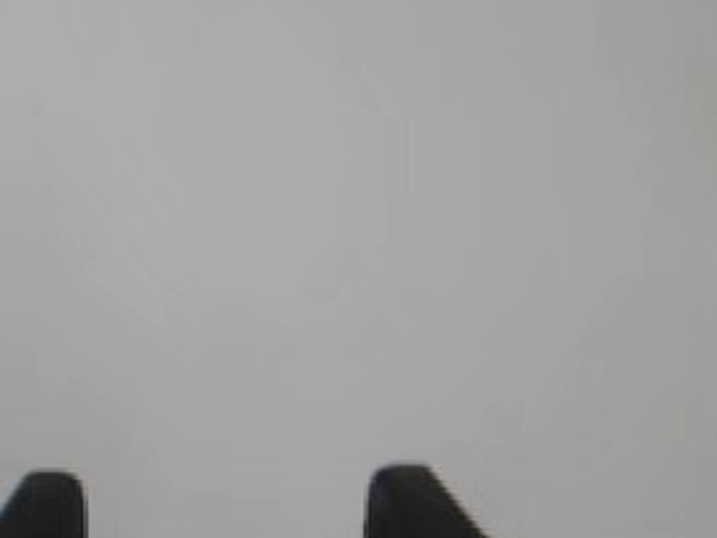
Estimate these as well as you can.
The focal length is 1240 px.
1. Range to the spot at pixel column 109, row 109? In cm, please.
The spot at pixel column 109, row 109 lies at roughly 48.5 centimetres from the camera.
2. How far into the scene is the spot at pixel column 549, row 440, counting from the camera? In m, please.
The spot at pixel column 549, row 440 is at a depth of 0.416 metres.
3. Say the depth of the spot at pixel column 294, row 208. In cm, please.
Relative to the camera, the spot at pixel column 294, row 208 sits at a depth of 46.4 centimetres.
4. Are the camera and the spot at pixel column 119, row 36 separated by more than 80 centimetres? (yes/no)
no
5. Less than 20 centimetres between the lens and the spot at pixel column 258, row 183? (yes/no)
no
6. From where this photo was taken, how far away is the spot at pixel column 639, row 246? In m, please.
From the lens, the spot at pixel column 639, row 246 is about 0.474 metres away.
